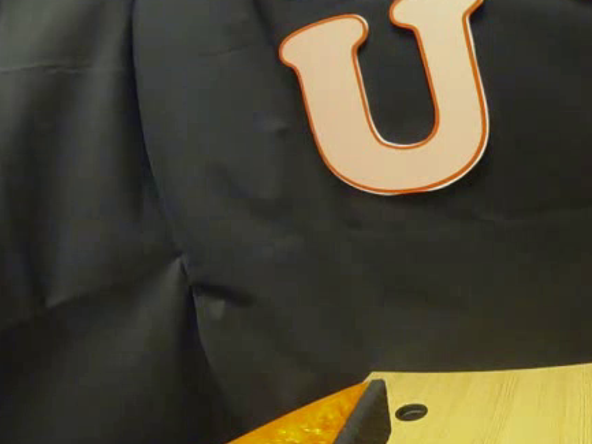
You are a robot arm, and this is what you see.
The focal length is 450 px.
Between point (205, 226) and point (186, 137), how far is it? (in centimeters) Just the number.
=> 18.3
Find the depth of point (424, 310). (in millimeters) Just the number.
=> 667
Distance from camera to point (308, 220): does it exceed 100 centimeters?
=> no
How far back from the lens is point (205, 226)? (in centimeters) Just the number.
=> 82.2
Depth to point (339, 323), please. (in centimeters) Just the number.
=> 76.5
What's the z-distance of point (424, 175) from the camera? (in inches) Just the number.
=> 22.8
